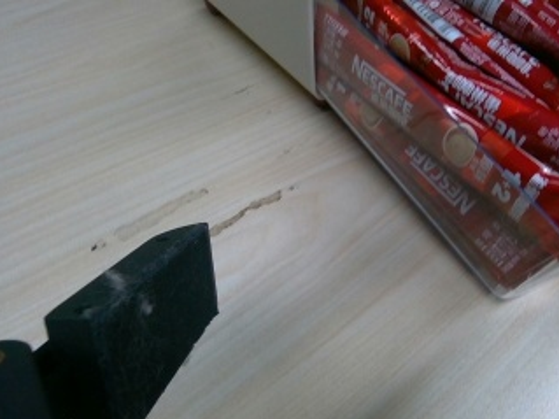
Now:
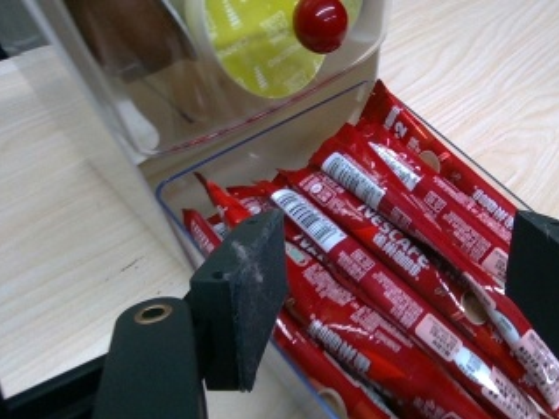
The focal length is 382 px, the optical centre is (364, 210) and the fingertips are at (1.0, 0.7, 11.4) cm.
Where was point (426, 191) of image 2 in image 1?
[538, 10]
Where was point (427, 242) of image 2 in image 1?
[543, 38]
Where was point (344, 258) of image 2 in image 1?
[465, 48]
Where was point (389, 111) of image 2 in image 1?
out of view
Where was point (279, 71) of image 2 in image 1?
out of view
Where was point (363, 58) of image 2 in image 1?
out of view
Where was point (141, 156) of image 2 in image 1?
out of view
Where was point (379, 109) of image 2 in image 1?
out of view
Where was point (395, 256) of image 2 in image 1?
[508, 57]
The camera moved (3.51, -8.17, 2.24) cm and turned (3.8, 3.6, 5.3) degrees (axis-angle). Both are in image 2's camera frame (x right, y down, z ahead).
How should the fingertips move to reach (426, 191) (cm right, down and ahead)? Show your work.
In image 1: (538, 10)
Lens distortion: small
With the camera's turn undone = (538, 10) rotated by (-3.8, -3.6, -5.3) degrees = (488, 32)
Disparity in y = 32 - 191 = -159 px
Pixels from centre = 32 - 210 = -178 px
Depth = (focal length · move down - pixels from centre · move ahead) / disparity = (382 · (-8.17) - (-178) · 2.24) / (-159) = (-3120.94 - (-398.72)) / (-159) = -2722.22 / (-159) = 17.1 cm
Right of the camera = (x - centre x) · depth / focal length = (426 - 364) · 17.1 / 382 = 2.8 cm
Down from the camera = (y - centre y) · depth / focal length = (191 - 210) · 17.1 / 382 = -0.9 cm
From the fingertips = (right, down, depth) - fingertips = (2.8, -0.9, 17.1) - (1.0, 0.7, 11.4) = (1.8, -1.6, 5.7) cm
Would the fingertips close on that exact spot? no
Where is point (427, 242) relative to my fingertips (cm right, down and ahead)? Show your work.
In image 1: (543, 38)
Lens distortion: small
With the camera's turn undone = (543, 38) rotated by (-3.8, -3.6, -5.3) degrees = (496, 58)
Disparity in y = 58 - 242 = -184 px
Pixels from centre = 58 - 210 = -152 px
Depth = (focal length · move down - pixels from centre · move ahead) / disparity = (382 · (-8.17) - (-152) · 2.24) / (-184) = (-3120.94 - (-340.48)) / (-184) = -2780.46 / (-184) = 15.1 cm
Right of the camera = (x - centre x) · depth / focal length = (427 - 364) · 15.1 / 382 = 2.5 cm
Down from the camera = (y - centre y) · depth / focal length = (242 - 210) · 15.1 / 382 = 1.3 cm
From the fingertips = (right, down, depth) - fingertips = (2.5, 1.3, 15.1) - (1.0, 0.7, 11.4) = (1.5, 0.6, 3.7) cm
Would the fingertips close on that exact spot? no
